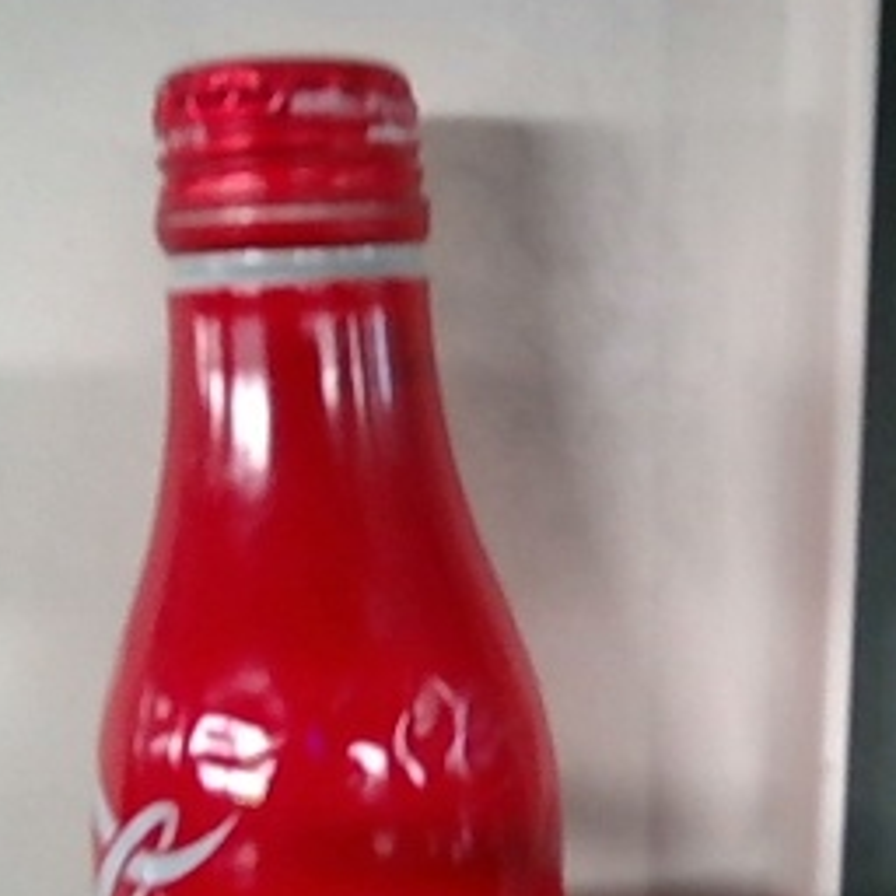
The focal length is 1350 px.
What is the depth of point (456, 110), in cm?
17.6
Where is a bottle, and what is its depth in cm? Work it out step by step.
Pixel: (330, 799)
Edges: (106, 719), (536, 706)
Size in pixels = √((536 - 106)² + (719 - 706)²) = 430 px
Actual size ≈ 4.4 cm
Distance = focal length · actual size / size in pixels = 1350 · 4.4 / 430 = 13.8 cm
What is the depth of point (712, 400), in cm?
18.0
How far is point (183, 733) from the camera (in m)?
0.131
